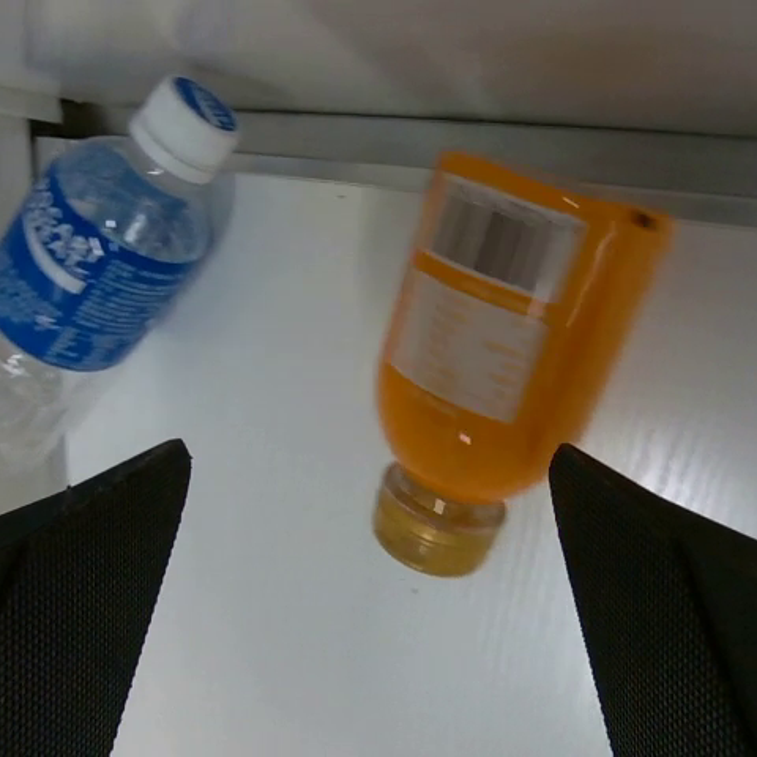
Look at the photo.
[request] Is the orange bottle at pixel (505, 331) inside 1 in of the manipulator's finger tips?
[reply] Nope
